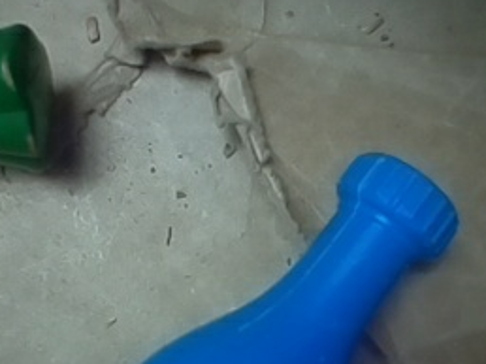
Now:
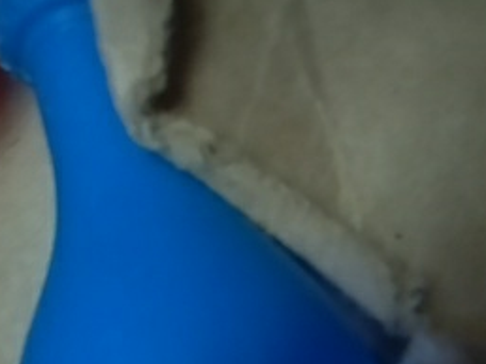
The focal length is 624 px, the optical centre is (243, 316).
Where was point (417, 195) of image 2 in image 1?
out of view
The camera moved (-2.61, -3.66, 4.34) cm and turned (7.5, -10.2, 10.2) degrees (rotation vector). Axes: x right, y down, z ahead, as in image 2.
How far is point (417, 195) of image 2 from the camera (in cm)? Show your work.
Same point in image 1: out of view, so can't triangulate
Estimated depth ≈ 6.3 cm
